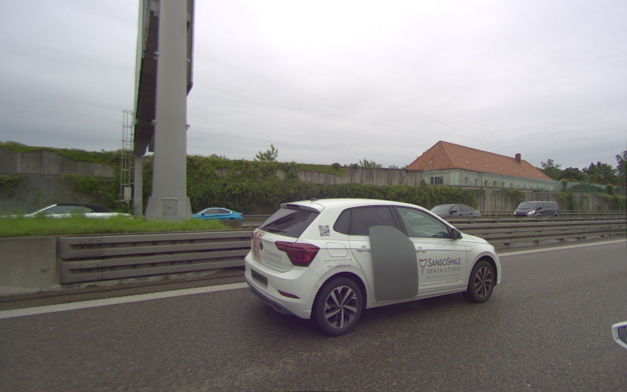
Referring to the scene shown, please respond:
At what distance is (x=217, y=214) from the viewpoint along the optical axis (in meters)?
2.98

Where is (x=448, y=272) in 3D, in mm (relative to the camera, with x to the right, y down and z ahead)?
(2647, 1417, 6423)

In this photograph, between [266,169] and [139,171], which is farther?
[266,169]

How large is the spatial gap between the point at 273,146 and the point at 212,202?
38.2 metres

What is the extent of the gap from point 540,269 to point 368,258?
5381mm

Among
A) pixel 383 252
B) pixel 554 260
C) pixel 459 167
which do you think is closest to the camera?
pixel 383 252

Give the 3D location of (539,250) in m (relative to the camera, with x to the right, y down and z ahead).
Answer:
(6.57, 1.48, 9.44)

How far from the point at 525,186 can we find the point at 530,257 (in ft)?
172

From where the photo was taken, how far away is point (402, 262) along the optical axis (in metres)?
3.96

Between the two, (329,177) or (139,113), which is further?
(329,177)

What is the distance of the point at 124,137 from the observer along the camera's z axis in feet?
95.9

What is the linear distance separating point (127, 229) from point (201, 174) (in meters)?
32.9

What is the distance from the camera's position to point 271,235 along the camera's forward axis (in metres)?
3.12

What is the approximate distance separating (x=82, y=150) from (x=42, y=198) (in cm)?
517

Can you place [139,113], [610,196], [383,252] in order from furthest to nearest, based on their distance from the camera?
1. [610,196]
2. [139,113]
3. [383,252]

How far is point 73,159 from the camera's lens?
1158 inches

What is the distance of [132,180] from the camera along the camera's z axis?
30.6 meters

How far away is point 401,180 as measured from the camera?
4184 centimetres

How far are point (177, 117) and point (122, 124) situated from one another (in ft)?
89.5

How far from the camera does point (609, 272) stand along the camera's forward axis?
22.2 feet

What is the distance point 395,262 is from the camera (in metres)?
3.88

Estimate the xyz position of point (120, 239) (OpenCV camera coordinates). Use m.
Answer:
(-1.56, 0.31, 2.57)
